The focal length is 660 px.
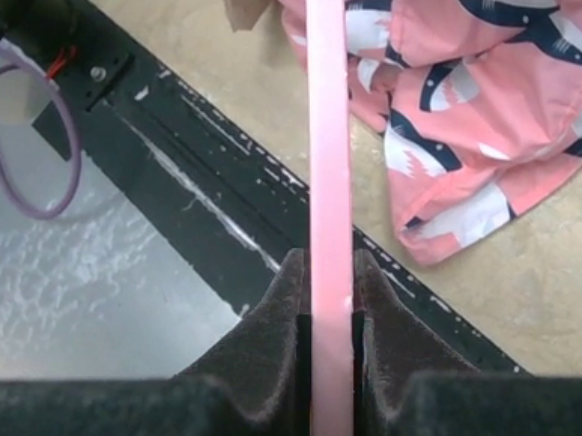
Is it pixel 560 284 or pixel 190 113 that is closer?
pixel 560 284

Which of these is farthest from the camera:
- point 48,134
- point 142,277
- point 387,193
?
point 48,134

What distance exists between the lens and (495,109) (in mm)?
436

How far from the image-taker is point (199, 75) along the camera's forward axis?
0.590 metres

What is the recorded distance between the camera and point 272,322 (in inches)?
3.88

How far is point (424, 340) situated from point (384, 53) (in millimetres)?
377

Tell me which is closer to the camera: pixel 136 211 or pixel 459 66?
pixel 459 66

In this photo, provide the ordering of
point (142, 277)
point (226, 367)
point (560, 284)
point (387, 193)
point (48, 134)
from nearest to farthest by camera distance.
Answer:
point (226, 367), point (560, 284), point (387, 193), point (142, 277), point (48, 134)

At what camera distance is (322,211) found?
10.3cm

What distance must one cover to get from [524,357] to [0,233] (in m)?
0.478

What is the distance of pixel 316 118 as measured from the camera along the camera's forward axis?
105 mm

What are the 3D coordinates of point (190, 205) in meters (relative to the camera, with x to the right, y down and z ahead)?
(-0.083, -0.011, 0.556)

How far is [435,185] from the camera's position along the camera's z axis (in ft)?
1.536

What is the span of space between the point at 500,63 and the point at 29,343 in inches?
17.91

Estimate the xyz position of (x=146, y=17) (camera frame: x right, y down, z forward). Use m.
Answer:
(-0.138, -0.193, 0.631)

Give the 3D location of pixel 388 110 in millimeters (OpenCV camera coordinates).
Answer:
(77, -84, 505)

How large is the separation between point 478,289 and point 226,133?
0.816 feet

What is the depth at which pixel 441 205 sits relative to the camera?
1.539ft

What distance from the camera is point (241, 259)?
1.723ft

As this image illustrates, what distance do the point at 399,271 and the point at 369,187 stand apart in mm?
71

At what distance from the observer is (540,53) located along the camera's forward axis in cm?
40.9

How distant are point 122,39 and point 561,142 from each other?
1.364ft

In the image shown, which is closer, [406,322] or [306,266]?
[406,322]
